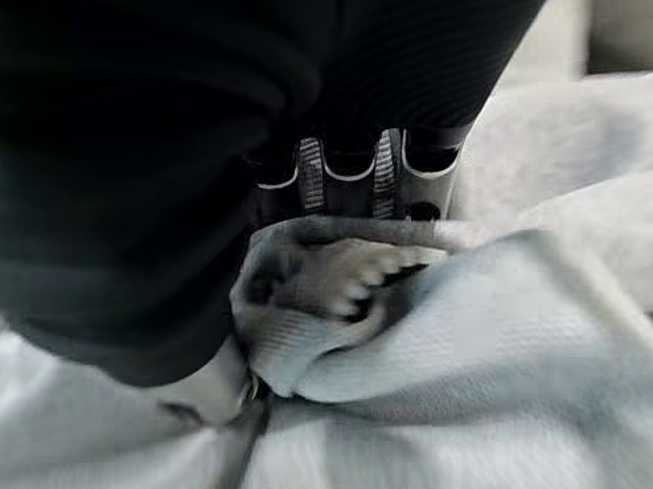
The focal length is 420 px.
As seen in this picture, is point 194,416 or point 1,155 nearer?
point 1,155

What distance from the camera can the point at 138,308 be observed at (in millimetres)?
65

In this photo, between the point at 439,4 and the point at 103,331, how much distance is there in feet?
0.22

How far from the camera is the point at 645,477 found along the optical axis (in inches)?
2.93

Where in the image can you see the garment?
[538,370]

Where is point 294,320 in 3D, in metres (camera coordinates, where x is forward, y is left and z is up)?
(0.080, 0.006, -0.015)

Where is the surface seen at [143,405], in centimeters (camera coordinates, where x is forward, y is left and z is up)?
(8.8, 4.0, -3.6)

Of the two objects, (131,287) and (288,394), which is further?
(288,394)

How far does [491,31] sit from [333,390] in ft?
0.21

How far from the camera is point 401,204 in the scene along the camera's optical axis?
113mm

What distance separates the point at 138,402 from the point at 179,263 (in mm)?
43

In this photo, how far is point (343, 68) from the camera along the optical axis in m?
0.07

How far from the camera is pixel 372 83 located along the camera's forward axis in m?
0.07

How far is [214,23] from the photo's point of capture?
46mm

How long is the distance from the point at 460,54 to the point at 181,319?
60 mm

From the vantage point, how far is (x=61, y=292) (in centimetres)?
5.8

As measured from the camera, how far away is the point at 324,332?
79 millimetres

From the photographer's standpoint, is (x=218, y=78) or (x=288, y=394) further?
(x=288, y=394)
